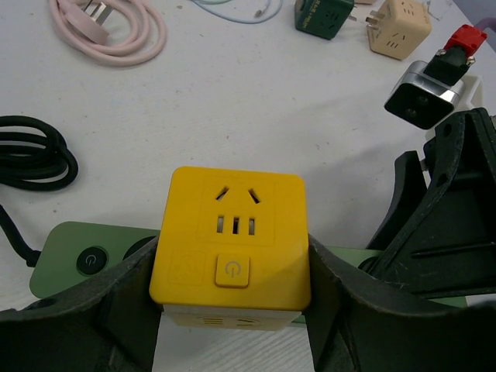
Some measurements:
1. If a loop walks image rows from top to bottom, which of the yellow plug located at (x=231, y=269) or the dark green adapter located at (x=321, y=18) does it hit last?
the yellow plug
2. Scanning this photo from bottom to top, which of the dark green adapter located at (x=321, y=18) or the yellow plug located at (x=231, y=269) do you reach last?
the dark green adapter
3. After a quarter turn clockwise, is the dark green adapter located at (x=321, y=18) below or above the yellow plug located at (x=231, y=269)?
below
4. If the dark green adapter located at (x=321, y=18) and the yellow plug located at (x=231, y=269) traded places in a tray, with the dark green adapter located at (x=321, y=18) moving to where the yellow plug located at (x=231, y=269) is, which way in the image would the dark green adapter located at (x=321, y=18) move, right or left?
left
